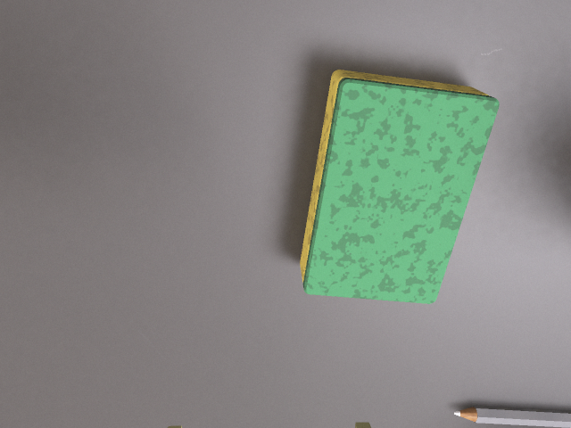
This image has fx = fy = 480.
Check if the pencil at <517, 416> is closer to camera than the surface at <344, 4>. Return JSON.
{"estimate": false}
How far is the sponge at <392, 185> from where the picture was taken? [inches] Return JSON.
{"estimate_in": 7.6}
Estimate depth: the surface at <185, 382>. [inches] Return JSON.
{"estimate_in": 10.5}
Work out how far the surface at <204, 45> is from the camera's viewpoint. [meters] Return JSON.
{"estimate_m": 0.189}
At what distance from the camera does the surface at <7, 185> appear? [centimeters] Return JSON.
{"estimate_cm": 21.0}
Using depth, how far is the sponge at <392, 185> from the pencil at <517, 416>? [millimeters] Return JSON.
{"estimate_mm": 183}
